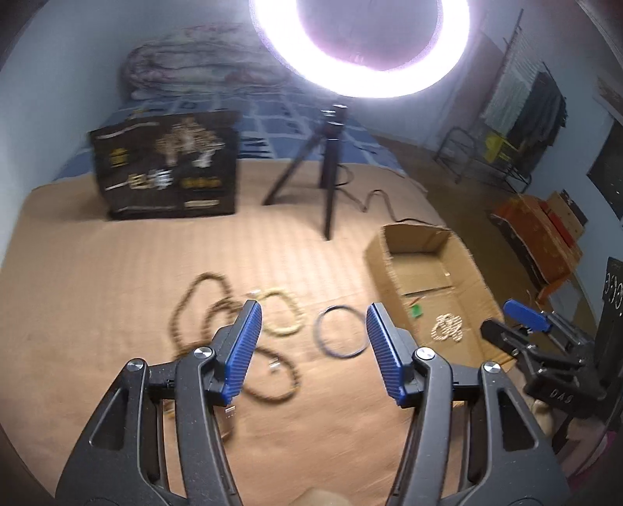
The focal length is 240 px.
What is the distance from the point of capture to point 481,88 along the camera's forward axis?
4.723 feet

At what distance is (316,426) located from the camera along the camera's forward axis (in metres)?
0.200

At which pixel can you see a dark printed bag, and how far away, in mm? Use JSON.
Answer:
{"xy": [167, 171], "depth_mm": 293}

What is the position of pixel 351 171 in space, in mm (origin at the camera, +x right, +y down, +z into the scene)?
(93, -174, 543)

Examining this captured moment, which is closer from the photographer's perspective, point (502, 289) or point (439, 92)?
point (502, 289)

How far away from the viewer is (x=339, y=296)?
12.44 inches

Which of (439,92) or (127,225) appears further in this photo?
(439,92)

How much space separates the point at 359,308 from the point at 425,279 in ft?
0.451

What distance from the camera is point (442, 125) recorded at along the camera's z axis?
176.5 centimetres

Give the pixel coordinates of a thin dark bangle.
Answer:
(340, 331)

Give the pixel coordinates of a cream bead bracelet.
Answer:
[282,315]

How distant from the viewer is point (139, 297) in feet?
0.784

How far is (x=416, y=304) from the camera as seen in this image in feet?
1.078

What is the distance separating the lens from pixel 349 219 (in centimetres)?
42.9

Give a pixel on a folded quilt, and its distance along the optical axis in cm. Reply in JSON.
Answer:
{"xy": [203, 62], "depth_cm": 67.3}

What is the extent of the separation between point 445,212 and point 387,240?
3.642 feet

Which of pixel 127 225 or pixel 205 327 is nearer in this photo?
pixel 205 327

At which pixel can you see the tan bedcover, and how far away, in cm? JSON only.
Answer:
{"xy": [117, 272], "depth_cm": 24.6}

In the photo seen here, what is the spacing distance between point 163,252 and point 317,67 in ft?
1.023

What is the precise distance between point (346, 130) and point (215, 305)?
29.32 inches

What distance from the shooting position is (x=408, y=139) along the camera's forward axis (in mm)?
1844

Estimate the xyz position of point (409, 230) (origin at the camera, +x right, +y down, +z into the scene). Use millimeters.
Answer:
(154, -24, 356)
